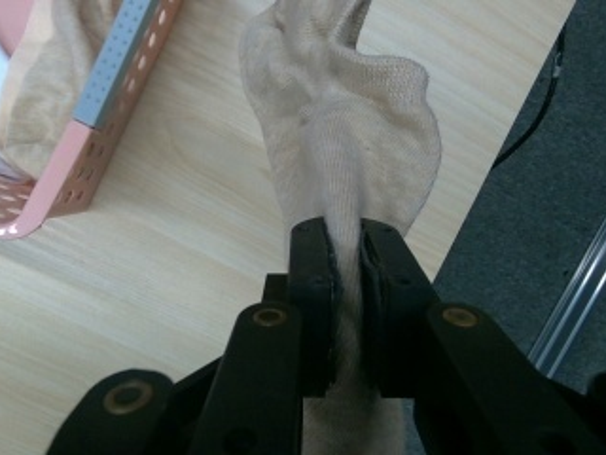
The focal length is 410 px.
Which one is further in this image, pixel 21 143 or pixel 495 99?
pixel 495 99

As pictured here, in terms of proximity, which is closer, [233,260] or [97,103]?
[97,103]

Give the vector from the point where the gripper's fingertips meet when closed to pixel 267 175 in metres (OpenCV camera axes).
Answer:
(-0.033, -0.042, 0.171)

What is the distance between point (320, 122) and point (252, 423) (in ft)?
0.35

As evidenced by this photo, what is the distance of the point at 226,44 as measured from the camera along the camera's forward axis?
0.27 meters

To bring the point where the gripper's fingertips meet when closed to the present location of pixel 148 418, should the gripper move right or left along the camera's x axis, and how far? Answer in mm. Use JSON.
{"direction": "left", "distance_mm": 29}

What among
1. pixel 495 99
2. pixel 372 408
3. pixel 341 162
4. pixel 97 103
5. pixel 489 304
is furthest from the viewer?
pixel 489 304

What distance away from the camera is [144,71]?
258 mm

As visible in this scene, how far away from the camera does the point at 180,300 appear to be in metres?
0.28

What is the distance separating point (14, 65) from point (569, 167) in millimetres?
1078

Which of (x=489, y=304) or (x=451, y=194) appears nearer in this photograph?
(x=451, y=194)

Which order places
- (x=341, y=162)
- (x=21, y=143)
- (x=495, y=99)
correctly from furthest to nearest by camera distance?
(x=495, y=99) → (x=21, y=143) → (x=341, y=162)

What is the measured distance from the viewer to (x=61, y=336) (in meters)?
0.28

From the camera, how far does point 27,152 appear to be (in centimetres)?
24.2

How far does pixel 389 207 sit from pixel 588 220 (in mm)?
1068

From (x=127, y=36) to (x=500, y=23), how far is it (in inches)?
9.78

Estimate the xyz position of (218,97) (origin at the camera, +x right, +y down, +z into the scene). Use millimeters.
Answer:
(-57, -87, 277)

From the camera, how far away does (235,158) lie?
28.1 centimetres

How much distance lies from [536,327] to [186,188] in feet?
3.29

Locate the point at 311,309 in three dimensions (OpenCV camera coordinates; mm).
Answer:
(2, 16, 79)

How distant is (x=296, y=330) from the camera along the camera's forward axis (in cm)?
6.8

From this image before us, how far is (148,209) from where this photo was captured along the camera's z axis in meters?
0.28

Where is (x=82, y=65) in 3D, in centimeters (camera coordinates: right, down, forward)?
(-12.0, -8.8, 22.2)

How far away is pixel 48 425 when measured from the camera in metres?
0.28

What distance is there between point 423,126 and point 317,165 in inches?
1.49

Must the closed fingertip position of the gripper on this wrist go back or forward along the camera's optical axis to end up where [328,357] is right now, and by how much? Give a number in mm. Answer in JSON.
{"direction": "back", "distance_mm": 32}

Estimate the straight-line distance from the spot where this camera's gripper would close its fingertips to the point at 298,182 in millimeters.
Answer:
45
